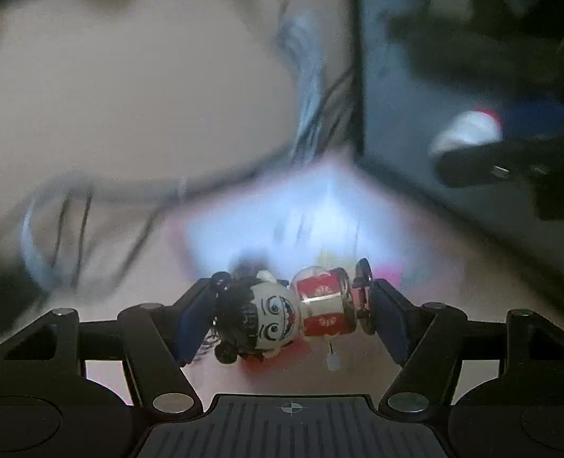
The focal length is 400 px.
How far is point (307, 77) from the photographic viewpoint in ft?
1.569

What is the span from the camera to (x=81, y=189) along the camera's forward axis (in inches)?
15.32

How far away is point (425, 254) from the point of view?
1.193 ft

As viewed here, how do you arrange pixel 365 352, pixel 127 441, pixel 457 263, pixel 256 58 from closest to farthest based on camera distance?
pixel 127 441 → pixel 365 352 → pixel 457 263 → pixel 256 58

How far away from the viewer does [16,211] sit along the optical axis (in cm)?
35.3

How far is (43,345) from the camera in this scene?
8.6cm

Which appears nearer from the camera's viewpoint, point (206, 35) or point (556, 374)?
point (556, 374)

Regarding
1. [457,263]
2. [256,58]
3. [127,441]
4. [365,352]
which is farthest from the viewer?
[256,58]

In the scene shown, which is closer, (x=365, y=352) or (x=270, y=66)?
(x=365, y=352)

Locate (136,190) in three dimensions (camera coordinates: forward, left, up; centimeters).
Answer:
(42.9, 16.3, 4.1)

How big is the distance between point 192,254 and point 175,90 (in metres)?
0.175

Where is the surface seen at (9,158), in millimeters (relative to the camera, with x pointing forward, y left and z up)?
(328, 270, 64)

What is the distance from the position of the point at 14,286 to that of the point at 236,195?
26.6 centimetres

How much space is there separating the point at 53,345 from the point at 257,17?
42.7 centimetres

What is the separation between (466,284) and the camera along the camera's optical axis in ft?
1.065

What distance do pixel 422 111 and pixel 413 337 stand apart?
11.66 inches

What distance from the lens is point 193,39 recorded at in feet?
1.286

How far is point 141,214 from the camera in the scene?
441mm

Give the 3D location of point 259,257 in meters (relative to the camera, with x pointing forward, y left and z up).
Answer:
(0.375, 0.021, -0.027)

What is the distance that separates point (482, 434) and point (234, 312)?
0.321ft

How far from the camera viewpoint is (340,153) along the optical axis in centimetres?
46.9

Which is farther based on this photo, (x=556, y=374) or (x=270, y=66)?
(x=270, y=66)

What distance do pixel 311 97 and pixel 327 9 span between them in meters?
0.115
